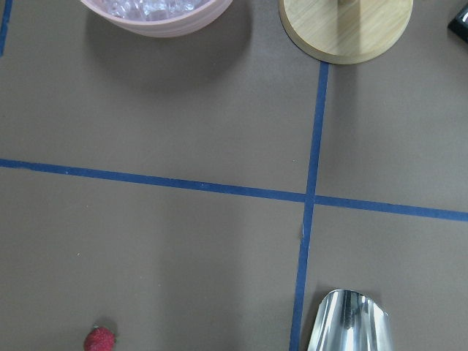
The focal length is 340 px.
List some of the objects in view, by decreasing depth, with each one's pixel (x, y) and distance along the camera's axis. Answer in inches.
round wooden base: [333, 31], 15.2 in
shiny metal cup: [346, 320], 14.3 in
pink bowl: [197, 19], 13.3 in

